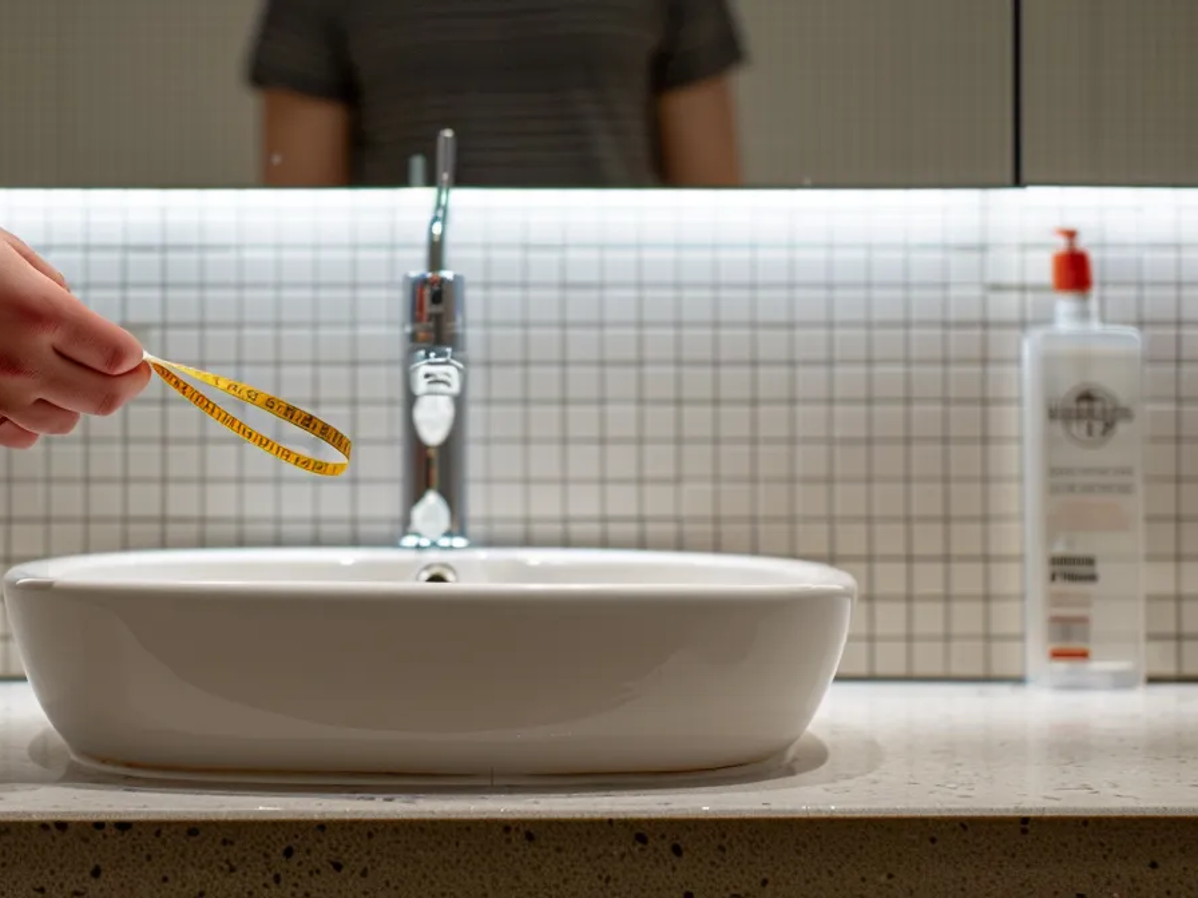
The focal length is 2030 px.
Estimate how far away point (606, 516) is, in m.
1.444
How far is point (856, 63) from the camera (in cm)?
136.6
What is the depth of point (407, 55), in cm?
136.4
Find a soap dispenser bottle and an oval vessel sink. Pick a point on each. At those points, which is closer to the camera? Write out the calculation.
Soap dispenser bottle: pixel (1083, 492), depth ≈ 138.3 cm
Oval vessel sink: pixel (428, 656), depth ≈ 102.1 cm
Comparison: 102.1 < 138.3
Closer to the camera: oval vessel sink
